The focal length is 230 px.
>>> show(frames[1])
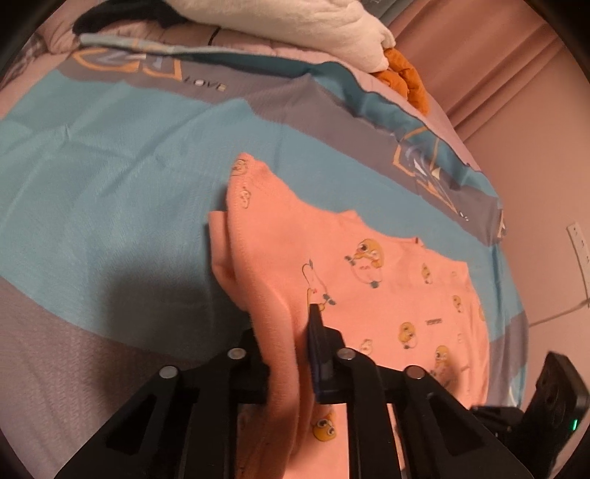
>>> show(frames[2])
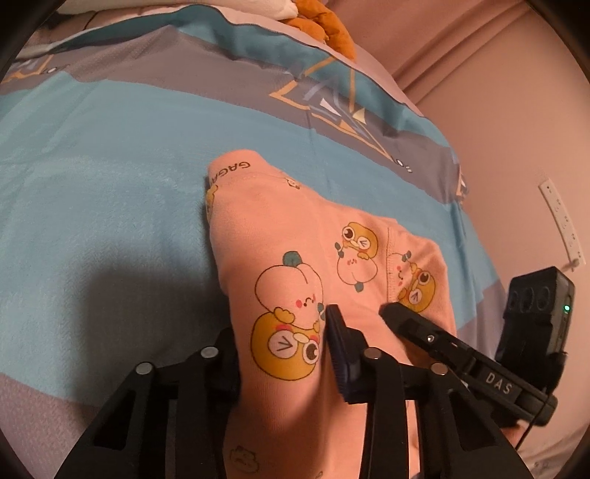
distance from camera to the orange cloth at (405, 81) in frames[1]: 44.2 cm
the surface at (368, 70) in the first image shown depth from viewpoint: 38.1 cm
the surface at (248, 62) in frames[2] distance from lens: 24.6 cm
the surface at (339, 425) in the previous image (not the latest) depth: 10.9 cm
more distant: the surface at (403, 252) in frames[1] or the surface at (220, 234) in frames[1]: The surface at (403, 252) in frames[1]
